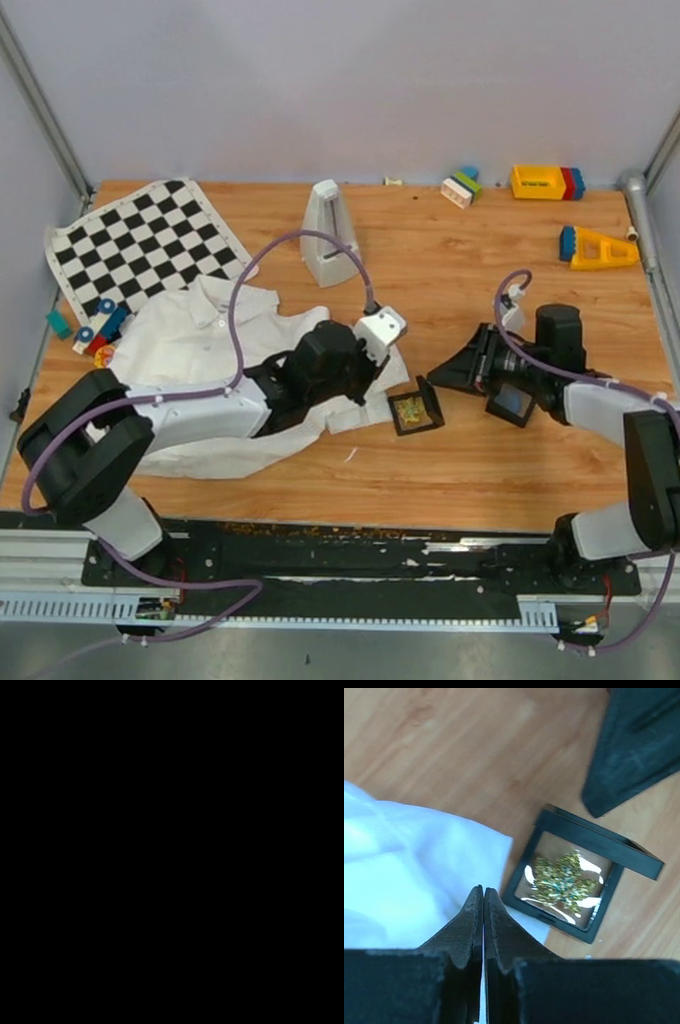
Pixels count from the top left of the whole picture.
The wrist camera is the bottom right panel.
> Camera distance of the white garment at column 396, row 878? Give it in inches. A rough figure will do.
7 inches
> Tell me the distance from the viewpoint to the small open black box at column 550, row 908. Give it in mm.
214 millimeters
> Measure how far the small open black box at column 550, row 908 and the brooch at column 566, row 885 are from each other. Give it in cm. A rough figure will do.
2 centimeters
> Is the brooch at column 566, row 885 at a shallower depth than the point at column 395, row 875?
no
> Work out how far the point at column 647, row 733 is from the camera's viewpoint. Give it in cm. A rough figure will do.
12 centimeters
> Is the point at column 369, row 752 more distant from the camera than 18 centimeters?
yes
